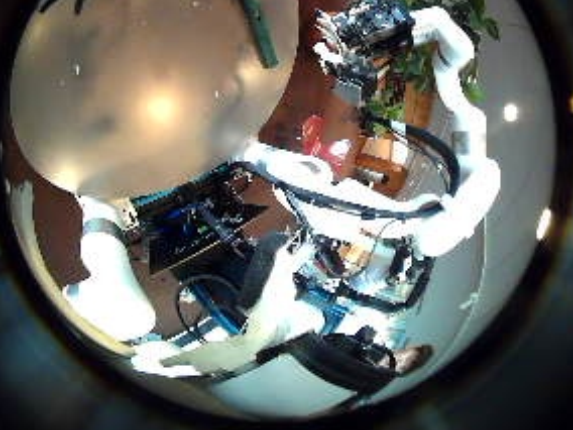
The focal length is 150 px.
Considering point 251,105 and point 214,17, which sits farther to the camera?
point 251,105

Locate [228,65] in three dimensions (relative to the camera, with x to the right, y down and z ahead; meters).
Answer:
(-0.135, -0.317, 0.211)

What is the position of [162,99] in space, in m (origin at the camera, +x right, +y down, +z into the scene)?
(-0.235, -0.179, 0.169)

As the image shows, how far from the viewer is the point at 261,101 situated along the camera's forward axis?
0.344 metres

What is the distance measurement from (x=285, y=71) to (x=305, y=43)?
162.3 cm

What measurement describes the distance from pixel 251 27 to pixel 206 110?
258 mm

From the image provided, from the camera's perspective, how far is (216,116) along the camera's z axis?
27.3 centimetres

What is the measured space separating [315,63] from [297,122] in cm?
96.7

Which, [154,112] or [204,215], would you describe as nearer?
[154,112]

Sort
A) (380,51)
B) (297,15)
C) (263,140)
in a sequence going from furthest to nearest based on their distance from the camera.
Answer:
(263,140) → (297,15) → (380,51)

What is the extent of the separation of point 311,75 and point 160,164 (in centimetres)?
224.6

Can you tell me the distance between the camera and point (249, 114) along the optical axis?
33.8 centimetres

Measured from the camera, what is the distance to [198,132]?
0.266 m

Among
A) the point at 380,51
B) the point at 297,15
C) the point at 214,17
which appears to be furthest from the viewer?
the point at 297,15

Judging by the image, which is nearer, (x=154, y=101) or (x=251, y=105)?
(x=154, y=101)

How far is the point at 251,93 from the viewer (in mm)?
302

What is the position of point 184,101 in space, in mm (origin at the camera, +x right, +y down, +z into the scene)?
(-207, -198, 202)

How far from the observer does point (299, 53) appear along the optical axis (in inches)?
42.63

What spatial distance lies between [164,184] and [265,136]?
54.93 inches

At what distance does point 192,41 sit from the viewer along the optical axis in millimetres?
122

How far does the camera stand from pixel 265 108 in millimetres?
368

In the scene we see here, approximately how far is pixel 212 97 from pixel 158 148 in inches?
6.38

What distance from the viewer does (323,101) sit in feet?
6.821
